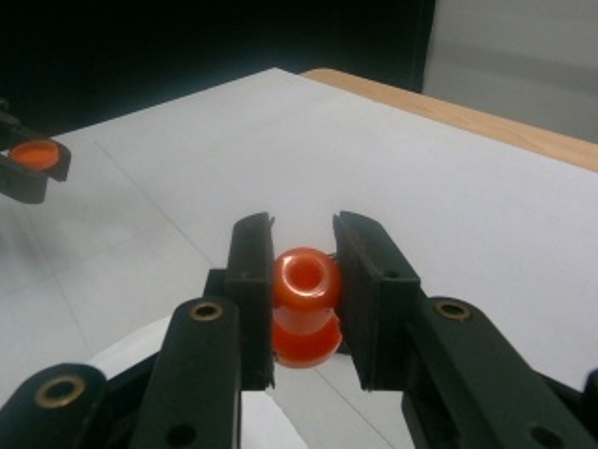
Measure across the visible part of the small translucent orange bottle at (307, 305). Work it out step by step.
Real size ≈ 3.0 cm
Opposite edges: (307, 247), (307, 365)
Size in the image = 365 − 247 = 118 px
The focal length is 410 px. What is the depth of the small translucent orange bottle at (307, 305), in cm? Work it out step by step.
Distance = focal length × real size ÷ size in the image = 410 × 3.0 ÷ 118 = 10.4 cm
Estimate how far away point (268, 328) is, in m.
0.076
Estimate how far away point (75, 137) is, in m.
0.466
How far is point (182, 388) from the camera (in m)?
0.053
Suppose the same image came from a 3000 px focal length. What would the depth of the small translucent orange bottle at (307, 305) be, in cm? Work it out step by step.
Distance = focal length × real size ÷ size in the image = 3000 × 3.0 ÷ 118 = 76.3 cm
